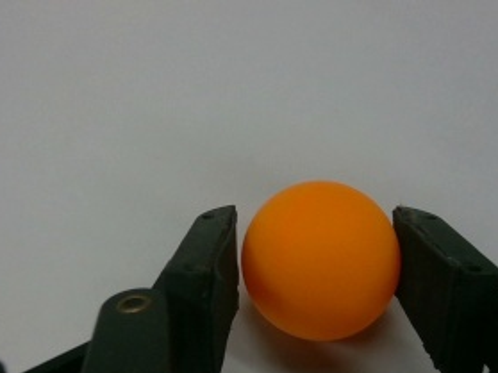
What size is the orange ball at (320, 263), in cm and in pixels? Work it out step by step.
Actual size ≈ 3.5 cm
Opposite edges: (320, 182), (320, 339)
Apparent size = 339 - 182 = 157 px
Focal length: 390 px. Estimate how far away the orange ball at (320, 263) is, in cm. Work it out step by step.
Distance = focal length * actual size / apparent size = 390 * 3.5 / 157 = 8.7 cm
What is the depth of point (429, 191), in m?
0.133
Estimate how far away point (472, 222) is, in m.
0.128
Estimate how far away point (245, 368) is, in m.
0.105
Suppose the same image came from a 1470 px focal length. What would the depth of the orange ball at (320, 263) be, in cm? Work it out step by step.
Distance = focal length * actual size / apparent size = 1470 * 3.5 / 157 = 32.8 cm
